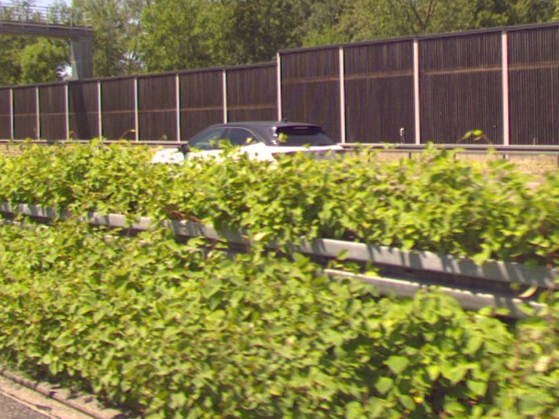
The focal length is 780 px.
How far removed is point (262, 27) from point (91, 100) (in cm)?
1416

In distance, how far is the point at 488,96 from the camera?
27.2m

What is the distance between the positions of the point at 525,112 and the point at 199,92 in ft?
61.8

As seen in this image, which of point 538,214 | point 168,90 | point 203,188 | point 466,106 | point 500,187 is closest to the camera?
point 538,214

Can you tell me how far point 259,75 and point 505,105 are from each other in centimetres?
1345

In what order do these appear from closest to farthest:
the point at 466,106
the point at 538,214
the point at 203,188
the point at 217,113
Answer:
the point at 538,214 → the point at 203,188 → the point at 466,106 → the point at 217,113

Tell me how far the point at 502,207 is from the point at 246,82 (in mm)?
33708

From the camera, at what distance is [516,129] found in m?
26.5

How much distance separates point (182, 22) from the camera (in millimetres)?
44349

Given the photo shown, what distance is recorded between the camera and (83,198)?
291 inches

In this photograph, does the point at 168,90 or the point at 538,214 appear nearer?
the point at 538,214

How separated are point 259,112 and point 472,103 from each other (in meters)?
11.9

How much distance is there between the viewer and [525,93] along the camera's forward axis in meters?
26.1

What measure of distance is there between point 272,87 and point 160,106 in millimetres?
9217

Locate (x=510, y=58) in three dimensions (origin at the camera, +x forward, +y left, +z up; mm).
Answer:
(26360, -8075, 5100)

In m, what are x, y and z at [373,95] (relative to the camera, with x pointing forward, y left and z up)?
(31.31, -3.84, 4.47)

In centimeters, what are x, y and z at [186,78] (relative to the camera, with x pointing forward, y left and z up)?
(4079, 469, 660)

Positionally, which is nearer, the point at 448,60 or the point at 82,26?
the point at 448,60

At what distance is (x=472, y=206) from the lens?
4.39 metres

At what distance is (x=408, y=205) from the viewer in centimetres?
480

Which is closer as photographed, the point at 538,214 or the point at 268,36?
the point at 538,214

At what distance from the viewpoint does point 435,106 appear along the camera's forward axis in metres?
29.0

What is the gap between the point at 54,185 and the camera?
737 cm
